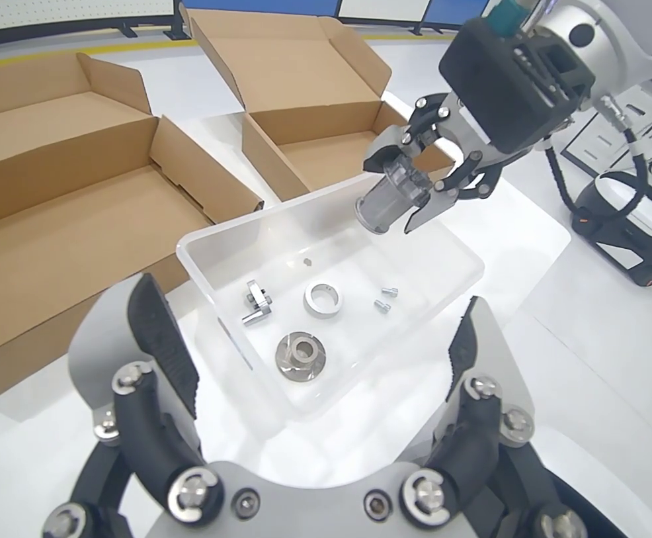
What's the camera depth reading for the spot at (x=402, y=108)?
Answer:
80.6 centimeters
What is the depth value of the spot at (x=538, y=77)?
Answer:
16.0 centimeters
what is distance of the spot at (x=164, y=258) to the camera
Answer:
30.7 centimeters
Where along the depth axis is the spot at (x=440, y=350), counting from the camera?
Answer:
42.2 centimeters
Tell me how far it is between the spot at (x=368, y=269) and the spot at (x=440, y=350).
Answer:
14.7 centimeters
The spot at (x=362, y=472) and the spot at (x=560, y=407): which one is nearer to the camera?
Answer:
the spot at (x=362, y=472)
